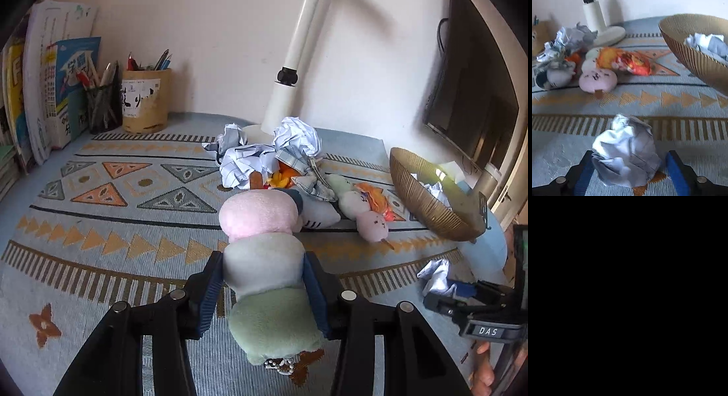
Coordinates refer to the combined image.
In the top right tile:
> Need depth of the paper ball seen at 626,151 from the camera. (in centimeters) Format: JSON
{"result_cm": 9.4}
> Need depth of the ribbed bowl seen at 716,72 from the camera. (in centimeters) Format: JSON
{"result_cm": 11.1}
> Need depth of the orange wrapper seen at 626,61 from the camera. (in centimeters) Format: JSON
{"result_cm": 19.9}
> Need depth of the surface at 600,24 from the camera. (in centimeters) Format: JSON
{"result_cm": 35.1}
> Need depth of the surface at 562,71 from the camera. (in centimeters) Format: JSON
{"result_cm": 20.9}
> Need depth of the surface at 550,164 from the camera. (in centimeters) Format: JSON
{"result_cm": 12.9}
